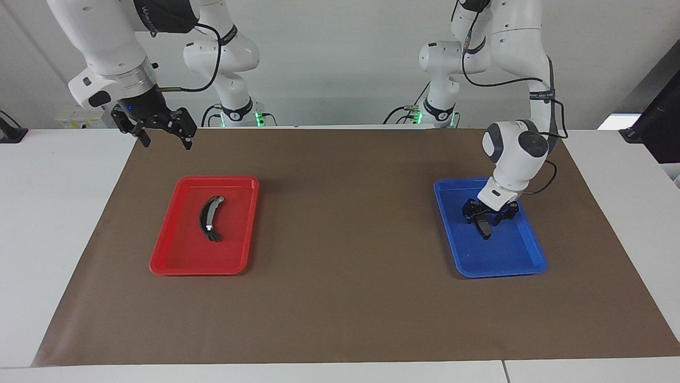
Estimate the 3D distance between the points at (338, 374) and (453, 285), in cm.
38.4
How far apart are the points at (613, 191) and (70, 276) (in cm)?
169.5
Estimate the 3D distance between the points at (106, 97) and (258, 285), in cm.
56.6
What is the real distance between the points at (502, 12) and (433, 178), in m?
0.515
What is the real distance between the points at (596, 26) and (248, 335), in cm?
206.5
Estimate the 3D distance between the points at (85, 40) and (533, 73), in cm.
89.9
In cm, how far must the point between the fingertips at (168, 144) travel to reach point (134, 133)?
6.7
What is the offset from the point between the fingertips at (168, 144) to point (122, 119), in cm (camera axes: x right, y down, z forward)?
-5.5, -4.0, -6.8
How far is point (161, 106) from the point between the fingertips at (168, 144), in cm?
12.8
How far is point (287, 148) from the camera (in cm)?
118.2
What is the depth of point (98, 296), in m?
0.863
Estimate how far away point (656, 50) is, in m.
1.737
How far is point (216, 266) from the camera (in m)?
0.916
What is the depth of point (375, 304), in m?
0.866
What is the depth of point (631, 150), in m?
1.224
